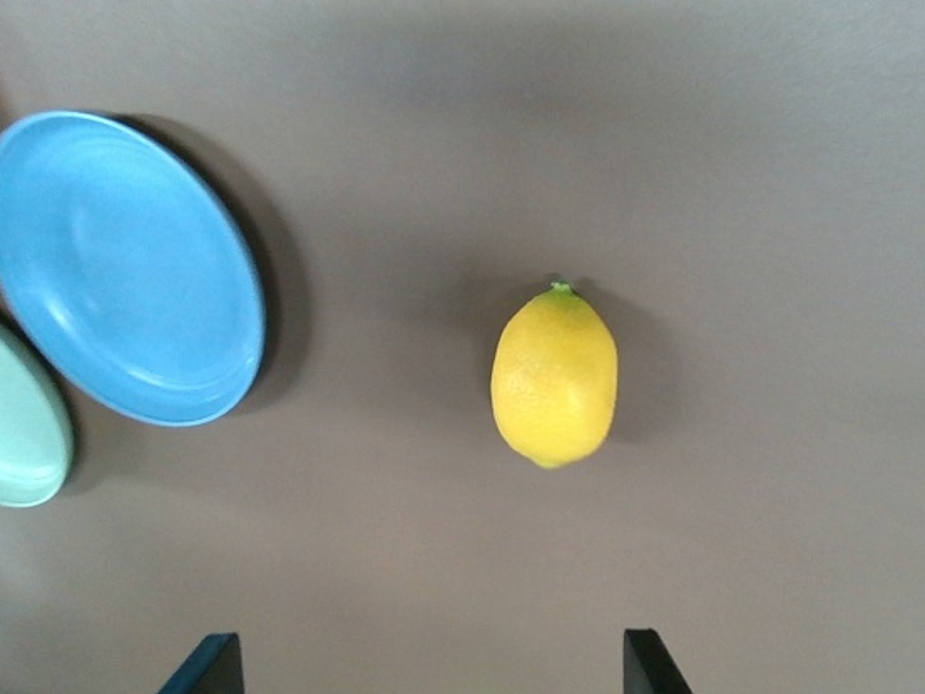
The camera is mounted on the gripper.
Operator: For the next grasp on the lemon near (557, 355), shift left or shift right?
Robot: right
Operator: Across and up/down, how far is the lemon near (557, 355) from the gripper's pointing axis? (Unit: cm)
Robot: right: 4.9 centimetres, up: 6.6 centimetres
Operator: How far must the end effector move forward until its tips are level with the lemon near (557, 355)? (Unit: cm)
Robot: 14.2 centimetres
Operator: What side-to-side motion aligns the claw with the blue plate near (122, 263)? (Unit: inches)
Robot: left: 8.3 inches
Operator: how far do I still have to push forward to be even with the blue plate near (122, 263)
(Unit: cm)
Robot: 26.2 centimetres
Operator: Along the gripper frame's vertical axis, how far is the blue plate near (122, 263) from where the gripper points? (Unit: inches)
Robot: up: 4.7 inches
